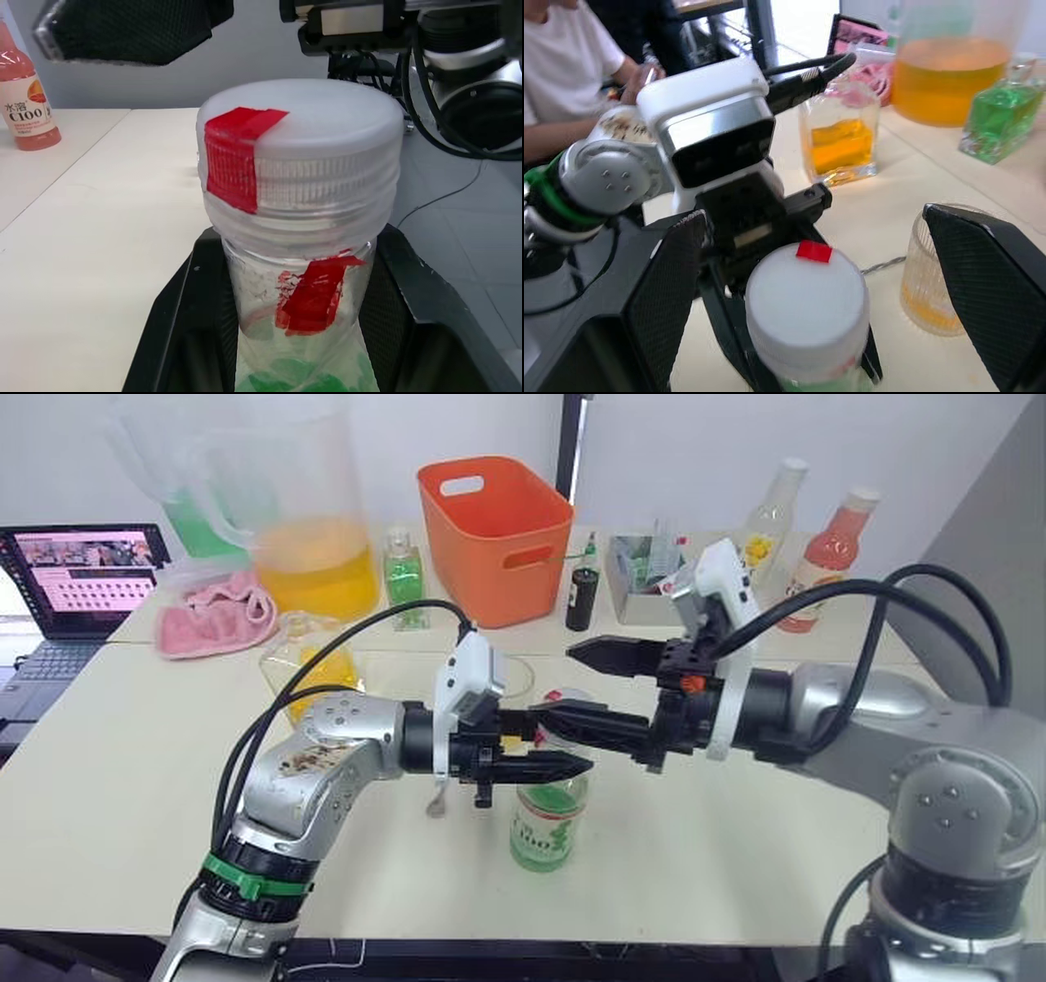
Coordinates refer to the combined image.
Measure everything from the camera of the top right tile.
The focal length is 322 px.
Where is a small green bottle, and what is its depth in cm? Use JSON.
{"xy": [997, 122], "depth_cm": 40.6}
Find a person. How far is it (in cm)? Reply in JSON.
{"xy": [569, 73], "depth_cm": 91.3}
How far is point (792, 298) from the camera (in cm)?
10.5
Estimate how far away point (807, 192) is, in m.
0.164
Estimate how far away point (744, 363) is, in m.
0.115
